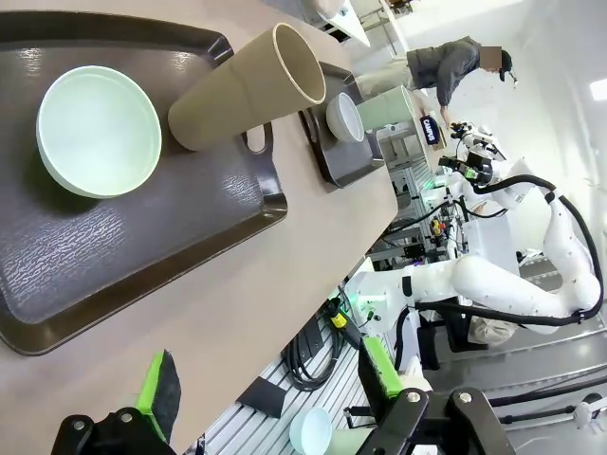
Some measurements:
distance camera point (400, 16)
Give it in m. 3.362 meters
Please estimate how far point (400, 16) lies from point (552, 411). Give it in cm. 406.2 centimeters
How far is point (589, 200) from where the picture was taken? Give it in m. 3.108 meters
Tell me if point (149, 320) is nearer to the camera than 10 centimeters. no
